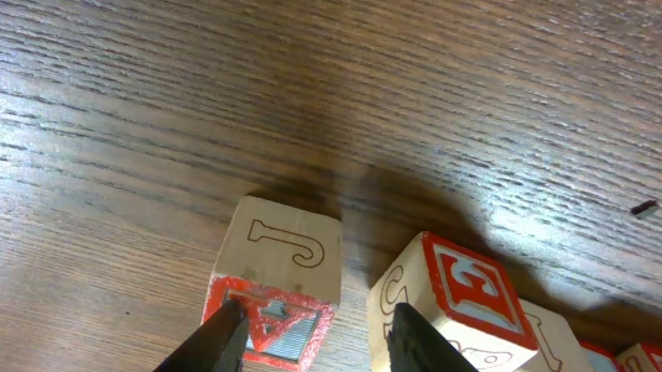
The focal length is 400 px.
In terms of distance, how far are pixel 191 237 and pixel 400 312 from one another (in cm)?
6.8

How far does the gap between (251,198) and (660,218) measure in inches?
4.39

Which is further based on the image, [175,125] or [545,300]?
[545,300]

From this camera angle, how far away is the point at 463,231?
4.59 inches

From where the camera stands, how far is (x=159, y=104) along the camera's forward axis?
9.8cm

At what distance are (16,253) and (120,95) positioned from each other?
0.249ft

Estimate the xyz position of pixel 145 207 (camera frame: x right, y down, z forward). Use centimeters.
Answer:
(-5.5, 0.6, 11.6)

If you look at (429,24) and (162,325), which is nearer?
(429,24)

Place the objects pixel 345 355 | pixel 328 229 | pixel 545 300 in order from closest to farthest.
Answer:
pixel 328 229
pixel 545 300
pixel 345 355

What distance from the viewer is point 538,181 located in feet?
0.35

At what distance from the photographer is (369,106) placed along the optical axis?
96 mm

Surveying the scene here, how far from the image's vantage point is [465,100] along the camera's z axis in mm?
95

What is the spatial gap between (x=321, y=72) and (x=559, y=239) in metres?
0.08

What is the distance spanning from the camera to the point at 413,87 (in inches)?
3.68

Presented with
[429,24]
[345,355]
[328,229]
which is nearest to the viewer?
[429,24]

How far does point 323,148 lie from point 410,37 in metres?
0.03

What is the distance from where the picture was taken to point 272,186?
4.33 inches

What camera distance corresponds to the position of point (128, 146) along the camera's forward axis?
4.12 inches

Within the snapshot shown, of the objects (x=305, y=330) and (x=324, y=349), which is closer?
(x=305, y=330)

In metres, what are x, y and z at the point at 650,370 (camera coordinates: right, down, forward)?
(0.101, 0.058, 0.131)

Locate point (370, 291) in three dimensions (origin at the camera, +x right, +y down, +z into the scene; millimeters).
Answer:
(13, 34, 131)

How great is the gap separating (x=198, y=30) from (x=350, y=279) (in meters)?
0.09

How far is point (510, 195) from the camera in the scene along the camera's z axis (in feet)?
0.36
